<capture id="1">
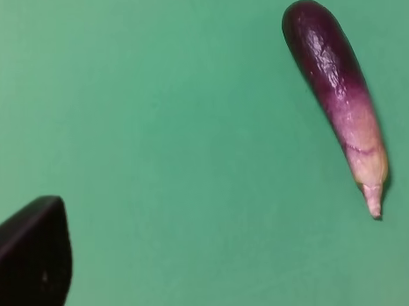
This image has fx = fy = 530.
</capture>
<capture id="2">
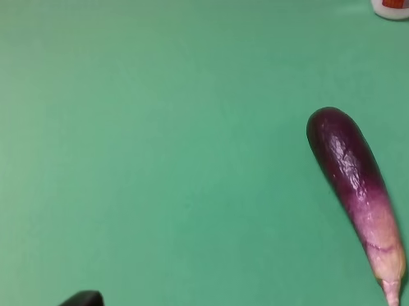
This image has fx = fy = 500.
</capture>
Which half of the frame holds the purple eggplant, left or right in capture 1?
Right
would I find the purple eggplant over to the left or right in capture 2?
Right
